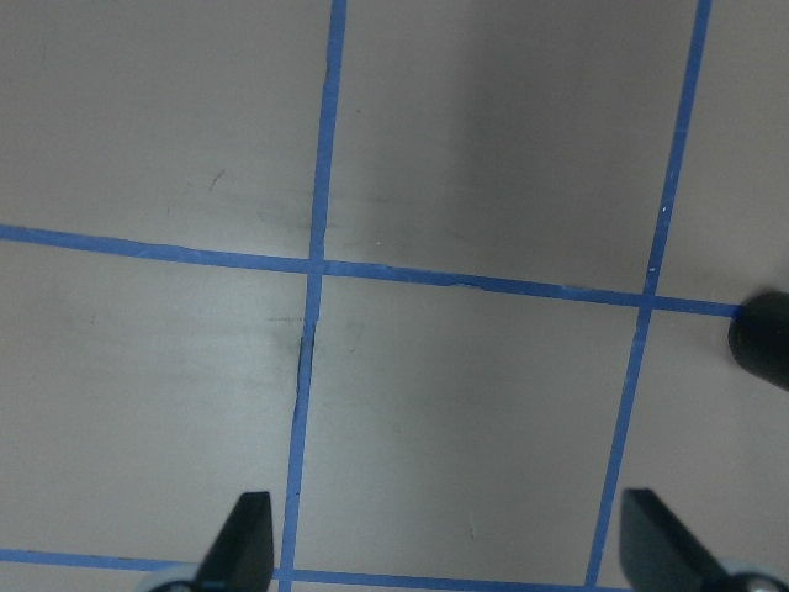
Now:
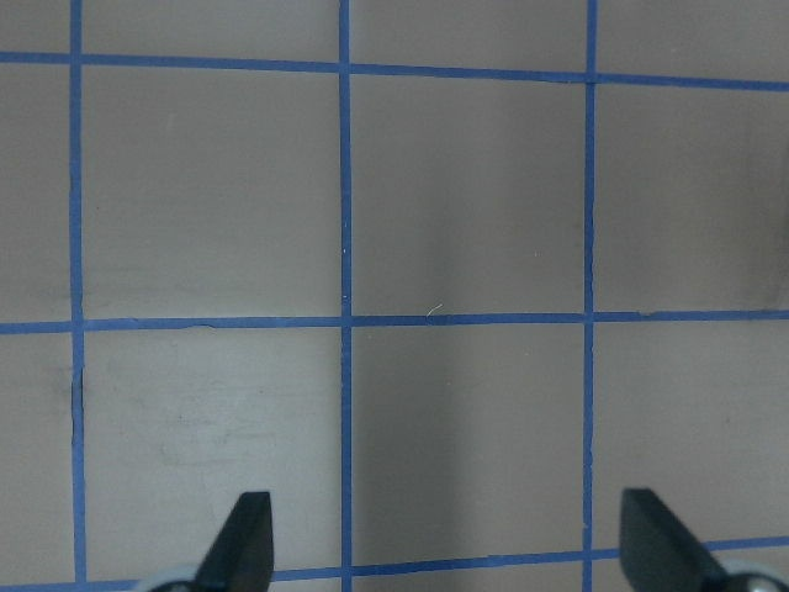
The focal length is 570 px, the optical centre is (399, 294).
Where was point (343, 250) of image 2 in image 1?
[661, 209]
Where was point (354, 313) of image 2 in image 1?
[659, 293]
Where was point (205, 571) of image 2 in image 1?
on the gripper
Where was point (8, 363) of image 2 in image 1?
[225, 303]
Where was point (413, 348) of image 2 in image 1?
[721, 345]
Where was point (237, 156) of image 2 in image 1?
[550, 61]
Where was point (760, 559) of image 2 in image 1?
out of view
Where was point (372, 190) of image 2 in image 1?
[715, 132]
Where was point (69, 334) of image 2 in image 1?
[305, 276]
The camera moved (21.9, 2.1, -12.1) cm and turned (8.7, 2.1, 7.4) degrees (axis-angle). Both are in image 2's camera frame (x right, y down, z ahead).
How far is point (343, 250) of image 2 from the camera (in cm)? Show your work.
In image 1: (661, 209)
Lens distortion: small
With the camera's turn undone = (661, 209) rotated by (-8.7, -2.1, -7.4) degrees = (625, 266)
Shift in x = 625 - 343 = 282 px
Pixels from centre = 625 - 399 = 226 px
Depth = (focal length * move right - pixels from centre * move ahead) / shift = (570 * 21.9 - 226 * (-12.1)) / 282 = (12483 - (-2734.6)) / 282 = 15217.6 / 282 = 54.0 cm
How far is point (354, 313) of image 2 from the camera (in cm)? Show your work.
In image 1: (659, 293)
Lens distortion: small
With the camera's turn undone = (659, 293) rotated by (-8.7, -2.1, -7.4) degrees = (639, 347)
Shift in x = 639 - 354 = 285 px
Pixels from centre = 639 - 399 = 240 px
Depth = (focal length * move right - pixels from centre * move ahead) / shift = (570 * 21.9 - 240 * (-12.1)) / 285 = (12483 - (-2904)) / 285 = 15387 / 285 = 54.0 cm
